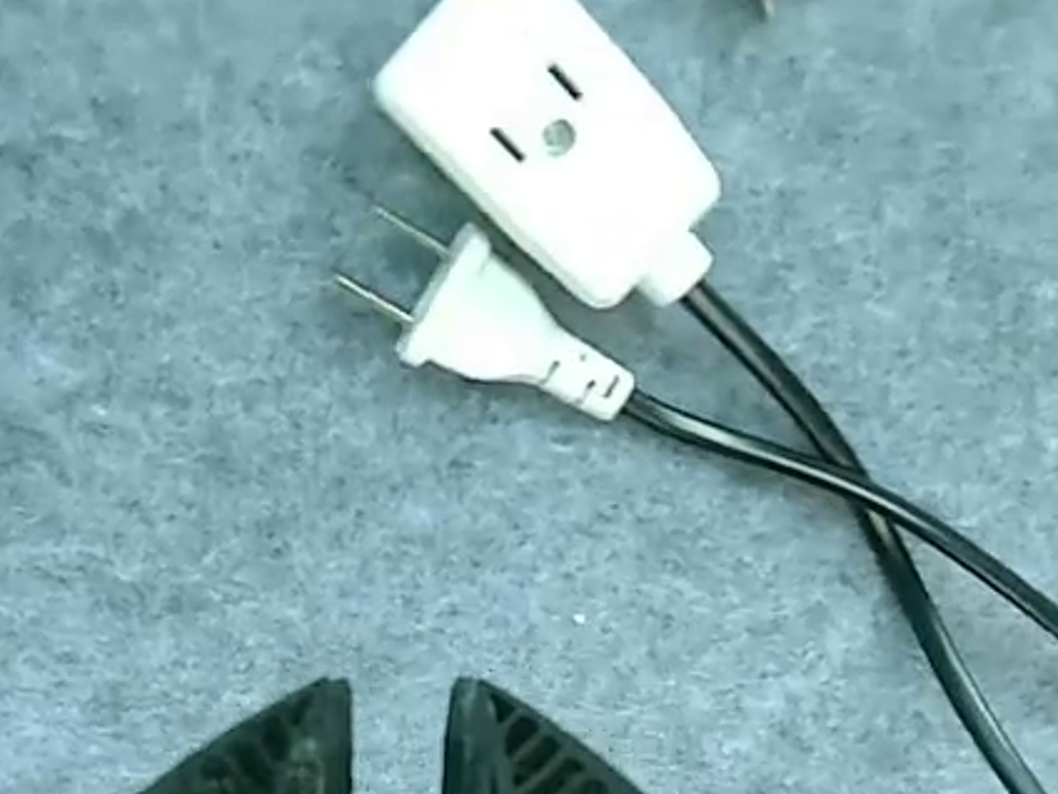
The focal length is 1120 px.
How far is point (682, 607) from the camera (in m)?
0.212
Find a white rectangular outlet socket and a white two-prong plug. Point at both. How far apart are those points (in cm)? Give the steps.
White rectangular outlet socket: pixel (512, 88), depth ~ 16.3 cm
White two-prong plug: pixel (477, 323), depth ~ 18.2 cm
Offset in the image plane ~ 3.1 cm
Depth offset = 18.2 - 16.3 = 1.9 cm
Distance = sqrt(offset in the image plane**2 + depth offset**2) = sqrt(3.1**2 + 1.9**2) = 3.6 cm
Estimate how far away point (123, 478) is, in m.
0.199
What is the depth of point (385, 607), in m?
0.210
